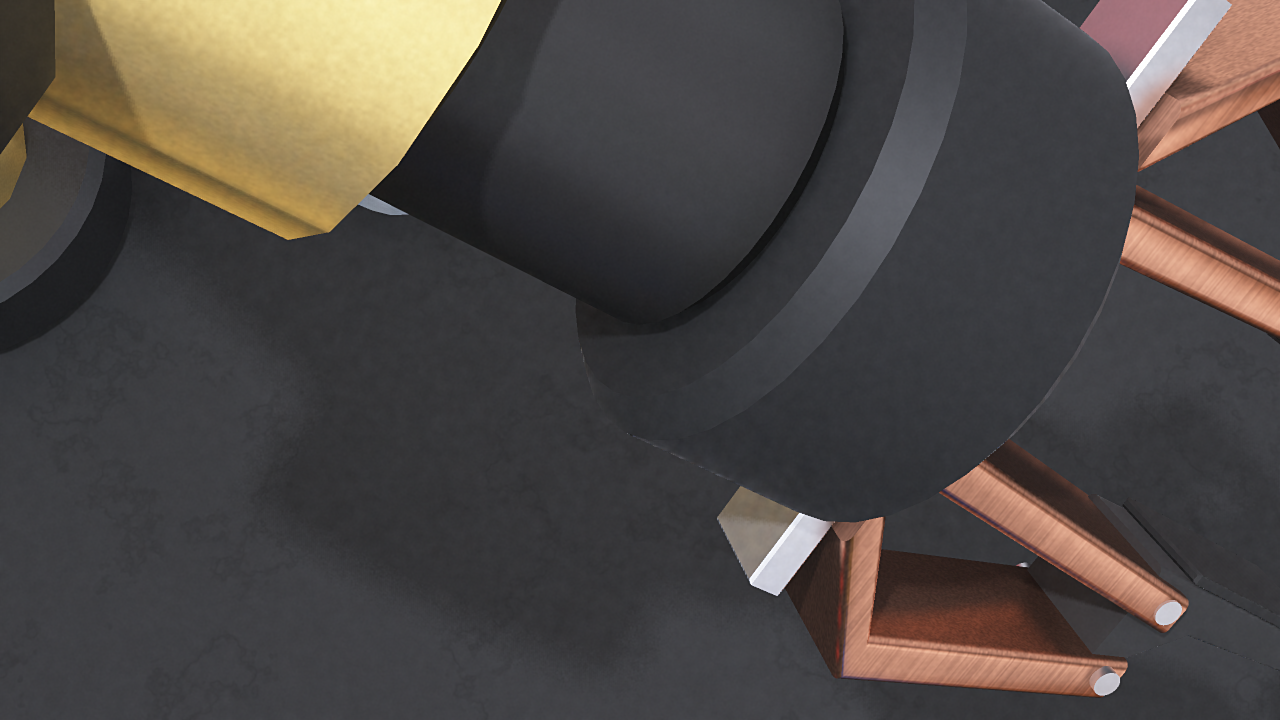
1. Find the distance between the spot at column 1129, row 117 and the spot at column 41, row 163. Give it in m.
From the spot at column 1129, row 117 to the spot at column 41, row 163 it is 0.397 meters.
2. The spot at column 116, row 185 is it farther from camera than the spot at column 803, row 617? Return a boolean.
True
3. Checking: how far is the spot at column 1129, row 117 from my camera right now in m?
From the lens, the spot at column 1129, row 117 is about 0.188 meters away.
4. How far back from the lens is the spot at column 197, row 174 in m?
The depth at the spot at column 197, row 174 is 0.162 meters.
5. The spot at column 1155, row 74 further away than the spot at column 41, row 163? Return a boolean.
False
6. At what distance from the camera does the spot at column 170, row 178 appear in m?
The spot at column 170, row 178 is at a depth of 0.169 meters.
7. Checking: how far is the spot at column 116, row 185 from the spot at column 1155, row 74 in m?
From the spot at column 116, row 185 to the spot at column 1155, row 74 it is 0.392 meters.
